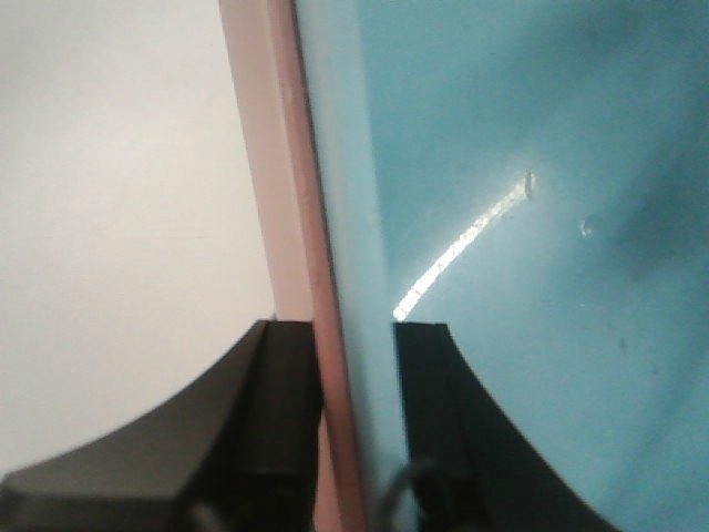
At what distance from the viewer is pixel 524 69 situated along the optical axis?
8.34 inches

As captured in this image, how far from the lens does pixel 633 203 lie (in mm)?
218

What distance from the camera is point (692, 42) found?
22.1 centimetres

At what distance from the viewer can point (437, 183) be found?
0.669ft

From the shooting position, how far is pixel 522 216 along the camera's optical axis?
20.6cm

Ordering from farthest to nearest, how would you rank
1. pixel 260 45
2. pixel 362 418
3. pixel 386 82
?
pixel 386 82
pixel 260 45
pixel 362 418

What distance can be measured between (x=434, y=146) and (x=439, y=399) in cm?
13.2

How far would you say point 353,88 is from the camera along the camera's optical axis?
0.350 feet

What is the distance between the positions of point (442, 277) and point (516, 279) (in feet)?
0.092

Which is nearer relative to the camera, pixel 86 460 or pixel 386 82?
pixel 86 460

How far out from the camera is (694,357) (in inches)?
8.90

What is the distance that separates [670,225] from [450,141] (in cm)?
10.3

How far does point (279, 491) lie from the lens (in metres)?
0.075

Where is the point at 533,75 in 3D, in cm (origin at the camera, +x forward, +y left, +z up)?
(21.1, -7.4, 6.4)

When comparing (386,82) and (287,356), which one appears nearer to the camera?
(287,356)

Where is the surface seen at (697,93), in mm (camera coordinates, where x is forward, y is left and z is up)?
(223, -144, 60)

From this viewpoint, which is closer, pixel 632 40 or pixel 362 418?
pixel 362 418

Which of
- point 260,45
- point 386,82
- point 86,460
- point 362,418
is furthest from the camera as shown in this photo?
point 386,82

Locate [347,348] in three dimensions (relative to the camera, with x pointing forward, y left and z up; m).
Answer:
(0.092, -0.001, -0.018)

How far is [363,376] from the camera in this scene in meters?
0.088

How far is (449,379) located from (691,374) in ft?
0.608

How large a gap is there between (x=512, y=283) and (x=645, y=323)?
0.059m

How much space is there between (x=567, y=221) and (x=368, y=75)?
9.4cm
